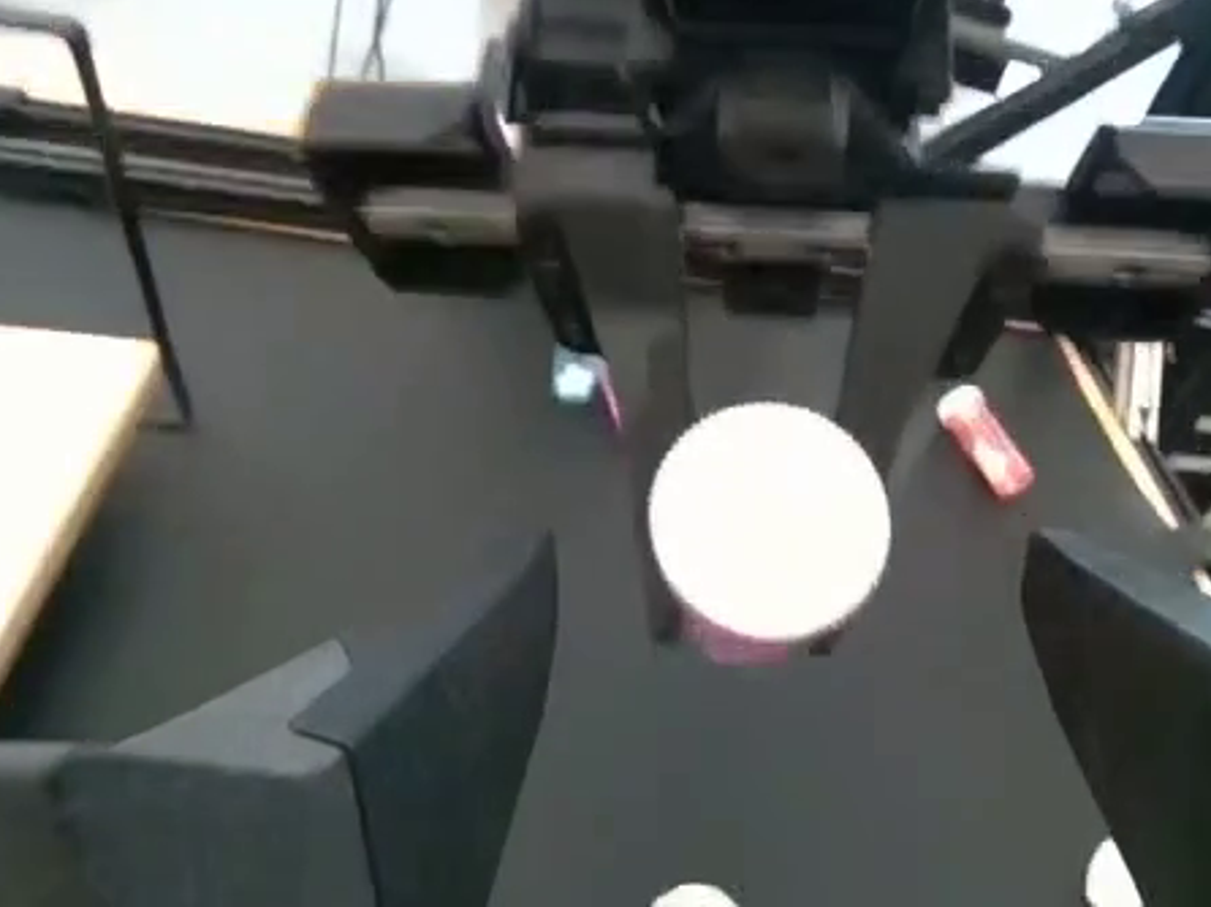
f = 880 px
is there a white cap here
Format: JSON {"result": true}
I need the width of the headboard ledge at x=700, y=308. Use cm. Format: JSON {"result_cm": null}
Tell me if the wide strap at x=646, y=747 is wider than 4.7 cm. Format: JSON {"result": null}
